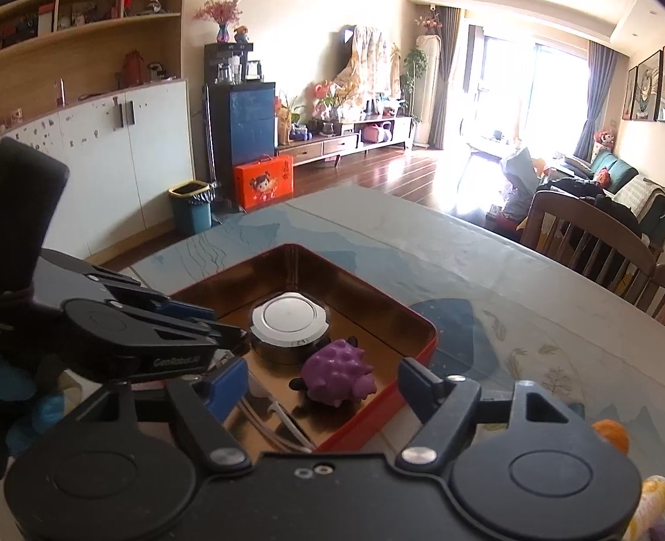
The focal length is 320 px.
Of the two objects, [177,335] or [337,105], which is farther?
[337,105]

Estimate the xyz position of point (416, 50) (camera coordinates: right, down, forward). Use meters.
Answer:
(1.167, -3.039, 3.617)

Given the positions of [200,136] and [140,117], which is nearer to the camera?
[140,117]

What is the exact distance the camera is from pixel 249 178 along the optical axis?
2.196 m

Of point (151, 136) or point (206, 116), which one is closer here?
point (151, 136)

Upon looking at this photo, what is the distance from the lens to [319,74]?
2.874 metres

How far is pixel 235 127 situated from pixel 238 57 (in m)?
0.624

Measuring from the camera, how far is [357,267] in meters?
0.428

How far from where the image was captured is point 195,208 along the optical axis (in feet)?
6.026

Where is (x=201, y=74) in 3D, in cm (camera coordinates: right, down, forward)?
(-94.4, -144.8, 192.9)

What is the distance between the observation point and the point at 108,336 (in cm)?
10.6

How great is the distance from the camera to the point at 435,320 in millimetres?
347

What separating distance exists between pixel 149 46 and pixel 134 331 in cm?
229.1

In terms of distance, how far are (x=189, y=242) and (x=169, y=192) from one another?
1643 millimetres

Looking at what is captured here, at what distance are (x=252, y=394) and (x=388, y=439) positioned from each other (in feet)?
0.373

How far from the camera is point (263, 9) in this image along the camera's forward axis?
2.027 meters

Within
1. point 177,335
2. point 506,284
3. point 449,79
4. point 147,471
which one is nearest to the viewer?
point 147,471

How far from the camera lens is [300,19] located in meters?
2.352

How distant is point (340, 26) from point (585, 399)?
12.218 feet

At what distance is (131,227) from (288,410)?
1.964m

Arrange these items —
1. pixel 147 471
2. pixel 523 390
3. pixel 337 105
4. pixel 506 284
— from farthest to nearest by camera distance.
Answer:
pixel 337 105 → pixel 506 284 → pixel 523 390 → pixel 147 471

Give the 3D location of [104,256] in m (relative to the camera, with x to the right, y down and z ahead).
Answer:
(-1.405, -0.106, 1.652)

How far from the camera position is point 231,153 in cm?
210.6
